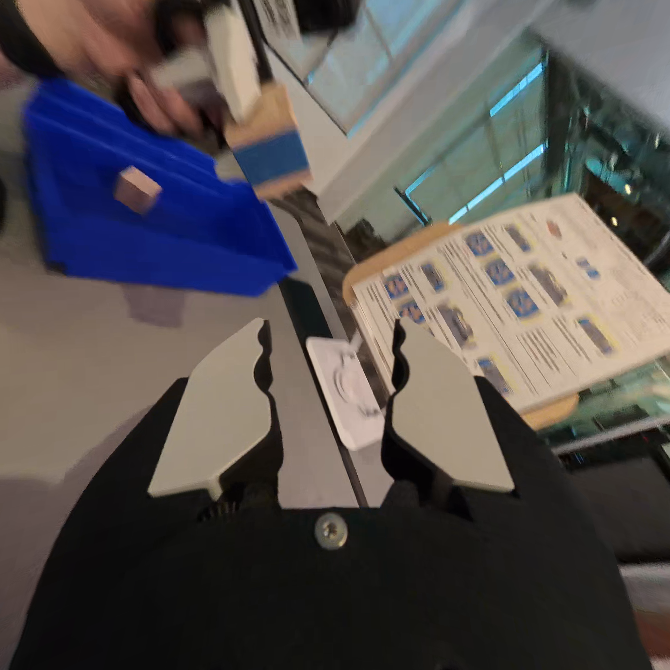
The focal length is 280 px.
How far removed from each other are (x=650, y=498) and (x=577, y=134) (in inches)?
177.87

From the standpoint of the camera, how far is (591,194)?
435.2 centimetres

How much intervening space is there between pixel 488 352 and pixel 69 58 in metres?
0.513

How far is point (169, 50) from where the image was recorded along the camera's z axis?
17.4cm

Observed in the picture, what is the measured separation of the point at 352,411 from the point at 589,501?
633 millimetres

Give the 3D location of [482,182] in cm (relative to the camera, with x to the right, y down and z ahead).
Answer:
(245.6, -253.2, 467.2)

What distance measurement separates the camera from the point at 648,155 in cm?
260.0

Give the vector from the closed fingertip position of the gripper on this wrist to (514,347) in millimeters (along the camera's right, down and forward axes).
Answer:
(254, 23, 249)

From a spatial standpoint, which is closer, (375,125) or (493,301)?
(493,301)

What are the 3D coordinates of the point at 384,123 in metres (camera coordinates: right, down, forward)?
(0.538, -2.294, 3.041)

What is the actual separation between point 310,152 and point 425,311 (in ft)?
10.711

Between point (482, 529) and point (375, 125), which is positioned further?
point (375, 125)

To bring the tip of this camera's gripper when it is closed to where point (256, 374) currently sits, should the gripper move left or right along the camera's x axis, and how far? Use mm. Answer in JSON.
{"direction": "left", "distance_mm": 25}

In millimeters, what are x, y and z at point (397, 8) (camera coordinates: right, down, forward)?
(529, -2739, 2361)

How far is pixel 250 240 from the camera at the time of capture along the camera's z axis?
0.532 meters

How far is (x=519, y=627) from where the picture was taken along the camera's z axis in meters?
0.040

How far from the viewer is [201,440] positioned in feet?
0.232

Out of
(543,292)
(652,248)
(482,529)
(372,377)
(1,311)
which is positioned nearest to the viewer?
(482,529)

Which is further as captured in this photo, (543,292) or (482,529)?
(543,292)

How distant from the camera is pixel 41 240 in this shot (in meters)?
0.308

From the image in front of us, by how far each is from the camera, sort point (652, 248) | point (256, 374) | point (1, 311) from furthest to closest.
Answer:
point (652, 248) > point (1, 311) > point (256, 374)

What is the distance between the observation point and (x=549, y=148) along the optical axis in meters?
4.342

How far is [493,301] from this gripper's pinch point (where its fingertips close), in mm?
367

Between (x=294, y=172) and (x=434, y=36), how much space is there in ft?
12.080

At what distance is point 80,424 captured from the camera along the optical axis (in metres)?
0.252

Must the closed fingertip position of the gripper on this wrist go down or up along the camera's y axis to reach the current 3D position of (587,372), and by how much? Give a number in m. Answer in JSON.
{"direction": "down", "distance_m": 0.055}

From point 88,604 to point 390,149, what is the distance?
142.90 inches
